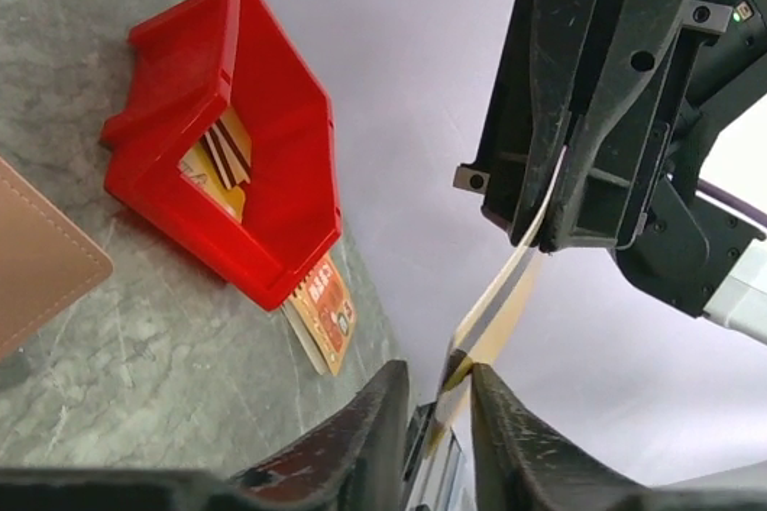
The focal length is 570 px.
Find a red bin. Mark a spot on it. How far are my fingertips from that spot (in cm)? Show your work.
Where the fingertips would meet: pixel (447, 374), depth ≈ 14.9 cm
Red bin: pixel (214, 52), depth ≈ 29.3 cm
Forward = object depth − fingertip depth = 29.3 − 14.9 = 14.4 cm
Right of the fingertips ≈ -12.0 cm
Down from the fingertips ≈ -14.9 cm
Total distance = √(forward² + right² + down²) = √(14.4² + (-12.0)² + (-14.9)²) = 23.9 cm
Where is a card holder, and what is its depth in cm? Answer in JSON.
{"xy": [41, 262], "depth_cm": 16.5}
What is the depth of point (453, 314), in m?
0.69
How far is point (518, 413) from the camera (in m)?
0.11
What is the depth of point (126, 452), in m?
0.25
